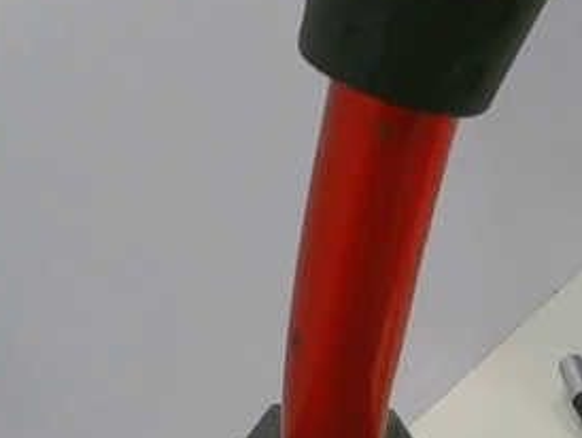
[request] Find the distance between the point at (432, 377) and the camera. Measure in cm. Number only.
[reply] 71.1
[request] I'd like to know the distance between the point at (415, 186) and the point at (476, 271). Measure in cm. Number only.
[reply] 65.5
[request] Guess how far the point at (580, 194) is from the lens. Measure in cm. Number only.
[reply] 74.9
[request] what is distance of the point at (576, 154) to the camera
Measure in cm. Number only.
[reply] 74.3
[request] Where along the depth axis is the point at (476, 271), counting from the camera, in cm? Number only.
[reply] 71.7
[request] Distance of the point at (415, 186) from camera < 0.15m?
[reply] Yes.
